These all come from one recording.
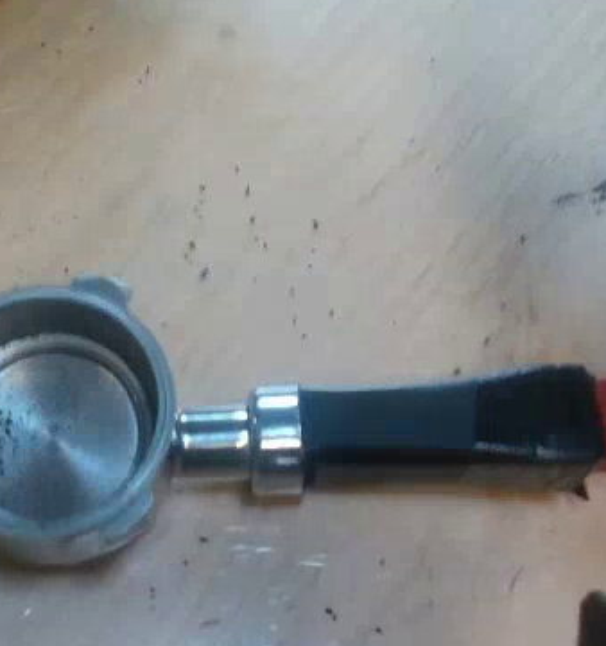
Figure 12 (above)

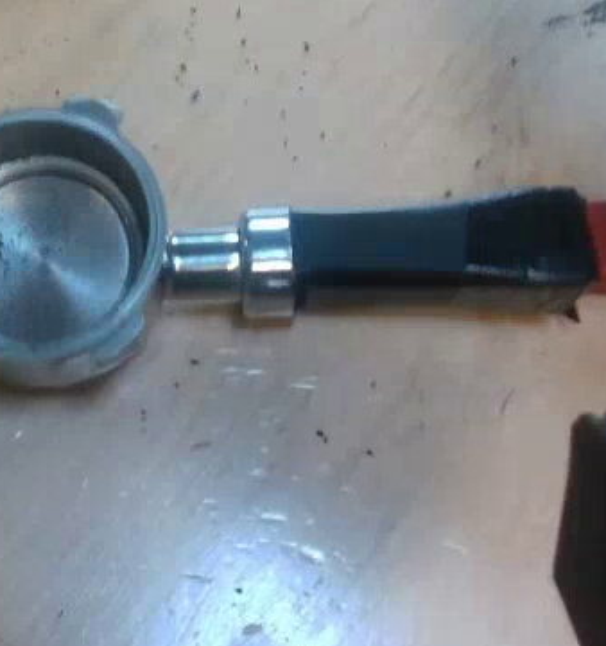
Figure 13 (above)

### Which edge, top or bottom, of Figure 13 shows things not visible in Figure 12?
bottom

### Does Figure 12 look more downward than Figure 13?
no

